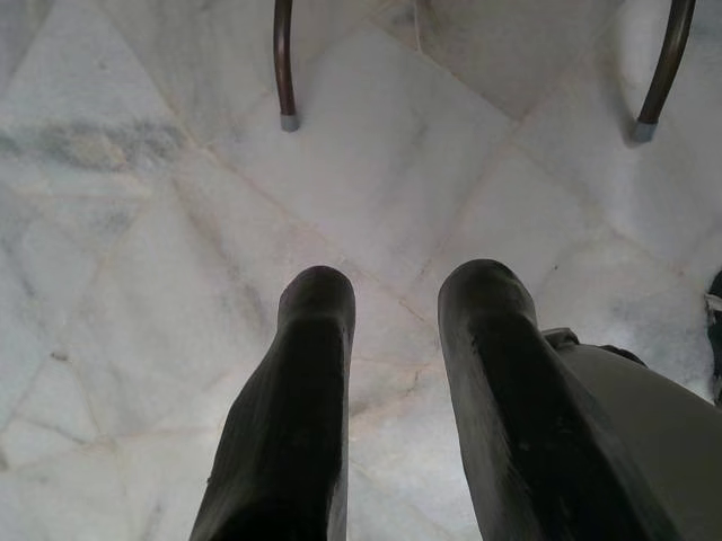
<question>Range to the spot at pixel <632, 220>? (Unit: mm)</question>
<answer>498 millimetres</answer>
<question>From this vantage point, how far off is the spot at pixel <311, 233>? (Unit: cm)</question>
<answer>55.7 centimetres</answer>
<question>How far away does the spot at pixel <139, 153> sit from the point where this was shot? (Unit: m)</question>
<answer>0.585 metres</answer>
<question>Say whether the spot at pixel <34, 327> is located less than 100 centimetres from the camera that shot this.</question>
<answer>yes</answer>
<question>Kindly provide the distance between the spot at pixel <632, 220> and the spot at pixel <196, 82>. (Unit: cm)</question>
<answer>53.3 centimetres</answer>
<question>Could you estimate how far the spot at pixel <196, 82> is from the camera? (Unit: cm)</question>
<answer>56.6 centimetres</answer>
